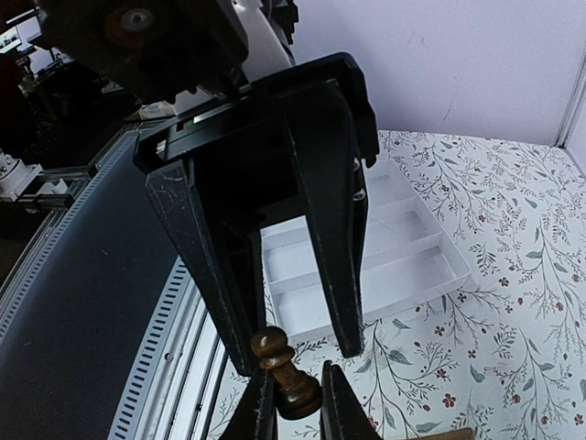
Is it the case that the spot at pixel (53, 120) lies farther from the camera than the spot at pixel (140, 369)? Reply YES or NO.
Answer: YES
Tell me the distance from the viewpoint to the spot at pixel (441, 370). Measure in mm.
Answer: Around 318 millimetres.
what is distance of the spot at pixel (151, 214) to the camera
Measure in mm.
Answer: Looks like 561 millimetres.
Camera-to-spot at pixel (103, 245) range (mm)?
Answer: Depth: 520 millimetres.
